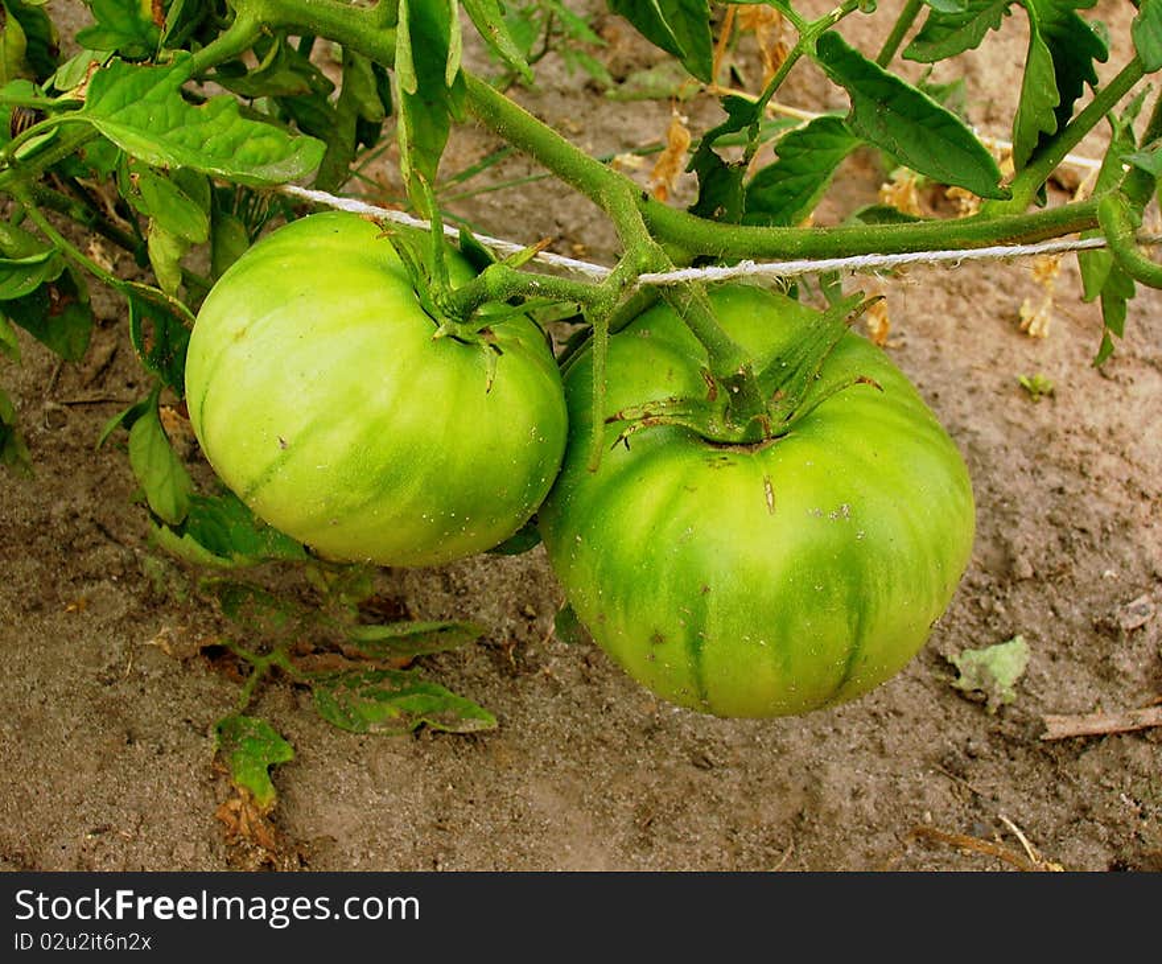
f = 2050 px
What length does the tomato calyx at 774,386 have?
(A) 2.6 inches
(B) 1.2 inches
Answer: (A) 2.6 inches
Tell me if the green tomato at 759,523 would slide into a 2 inches opening without touching the sides.
(A) No
(B) Yes
Answer: (A) No
Not the length, the width: how wide is the serrated leaf at 190,127?
(A) 1.0 inches
(B) 0.5 inches
Answer: (A) 1.0 inches
Camera-to-green tomato at 759,523 range?
(A) 17.3 inches
(B) 4.3 inches
(C) 8.6 inches
Answer: (A) 17.3 inches
